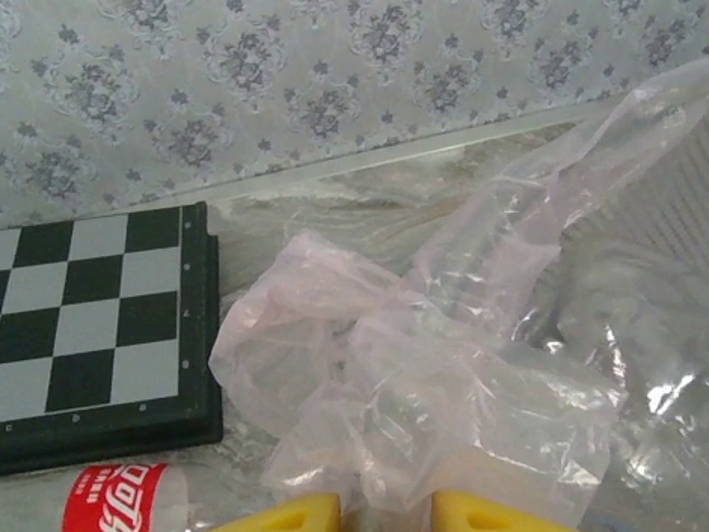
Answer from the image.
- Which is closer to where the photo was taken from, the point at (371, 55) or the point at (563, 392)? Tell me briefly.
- The point at (563, 392), it seems.
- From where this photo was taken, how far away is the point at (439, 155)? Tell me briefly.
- Roughly 21.4in.
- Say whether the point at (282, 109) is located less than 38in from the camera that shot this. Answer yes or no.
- Yes
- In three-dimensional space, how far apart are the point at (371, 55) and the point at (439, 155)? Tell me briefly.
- I get 4.2in.
